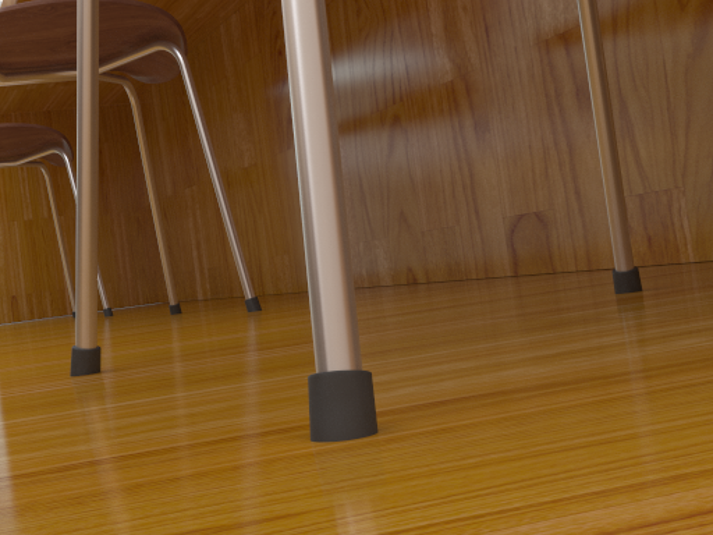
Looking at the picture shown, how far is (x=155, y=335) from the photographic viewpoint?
1142 millimetres

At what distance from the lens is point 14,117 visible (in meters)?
3.22

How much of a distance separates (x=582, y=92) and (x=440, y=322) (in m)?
0.64

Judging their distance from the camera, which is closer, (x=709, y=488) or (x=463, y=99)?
(x=709, y=488)

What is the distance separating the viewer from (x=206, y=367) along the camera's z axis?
63 centimetres

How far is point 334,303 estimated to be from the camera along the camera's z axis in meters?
0.32

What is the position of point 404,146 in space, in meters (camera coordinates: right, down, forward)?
(0.07, -0.17, 1.76)

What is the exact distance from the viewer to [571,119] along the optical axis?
1.35 metres

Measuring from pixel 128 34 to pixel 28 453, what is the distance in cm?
122

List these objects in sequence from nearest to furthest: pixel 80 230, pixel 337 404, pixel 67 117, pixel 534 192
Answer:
1. pixel 337 404
2. pixel 80 230
3. pixel 534 192
4. pixel 67 117

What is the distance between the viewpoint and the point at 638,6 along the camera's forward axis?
1.22m

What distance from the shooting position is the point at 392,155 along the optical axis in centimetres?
180

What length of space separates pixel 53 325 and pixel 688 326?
1.85 meters

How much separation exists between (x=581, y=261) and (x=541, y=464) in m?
1.15

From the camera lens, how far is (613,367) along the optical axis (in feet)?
1.31

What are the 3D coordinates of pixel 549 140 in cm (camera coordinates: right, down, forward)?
(21, -14, 140)

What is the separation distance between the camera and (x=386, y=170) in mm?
1823

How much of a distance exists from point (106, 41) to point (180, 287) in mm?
1614

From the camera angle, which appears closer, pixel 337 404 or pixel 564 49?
pixel 337 404

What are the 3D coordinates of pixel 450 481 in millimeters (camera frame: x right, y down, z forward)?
(18, 40, 239)

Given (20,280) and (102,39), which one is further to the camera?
(20,280)

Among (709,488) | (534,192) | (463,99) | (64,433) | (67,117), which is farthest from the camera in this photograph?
(67,117)

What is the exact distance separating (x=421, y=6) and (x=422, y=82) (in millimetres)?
102
